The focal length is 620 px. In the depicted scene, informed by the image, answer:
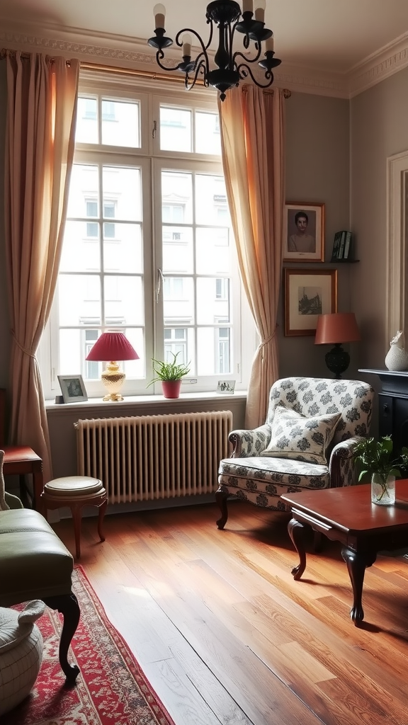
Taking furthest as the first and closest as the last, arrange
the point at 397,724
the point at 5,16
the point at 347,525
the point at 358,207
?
the point at 358,207 → the point at 5,16 → the point at 347,525 → the point at 397,724

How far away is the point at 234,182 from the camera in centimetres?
477

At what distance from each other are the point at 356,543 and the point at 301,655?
20.7 inches

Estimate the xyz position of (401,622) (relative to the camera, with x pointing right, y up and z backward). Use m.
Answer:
(0.89, -1.17, -2.80)

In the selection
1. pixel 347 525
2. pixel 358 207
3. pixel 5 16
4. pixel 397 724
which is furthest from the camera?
pixel 358 207

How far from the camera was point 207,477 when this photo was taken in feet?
15.5

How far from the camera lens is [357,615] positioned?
279 centimetres

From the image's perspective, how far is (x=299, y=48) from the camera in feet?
15.2

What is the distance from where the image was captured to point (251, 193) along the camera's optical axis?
15.8ft

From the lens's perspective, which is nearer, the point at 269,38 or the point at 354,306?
the point at 269,38

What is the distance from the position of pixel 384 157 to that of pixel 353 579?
3.34 metres

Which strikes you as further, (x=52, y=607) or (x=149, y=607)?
(x=149, y=607)

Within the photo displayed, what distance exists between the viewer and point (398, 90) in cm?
463

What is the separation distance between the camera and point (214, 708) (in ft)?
7.13

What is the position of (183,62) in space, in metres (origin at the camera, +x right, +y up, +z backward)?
(-0.09, 1.41, -2.92)

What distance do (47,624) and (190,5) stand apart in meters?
3.69

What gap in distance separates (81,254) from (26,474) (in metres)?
1.69

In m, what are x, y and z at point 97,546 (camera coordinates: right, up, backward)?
(-0.66, -1.14, -3.88)

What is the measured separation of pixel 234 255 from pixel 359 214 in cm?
112

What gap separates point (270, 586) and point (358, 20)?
145 inches

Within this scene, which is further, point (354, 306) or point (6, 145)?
point (354, 306)

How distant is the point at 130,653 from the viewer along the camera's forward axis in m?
2.54

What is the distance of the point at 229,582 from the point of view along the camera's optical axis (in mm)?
3287
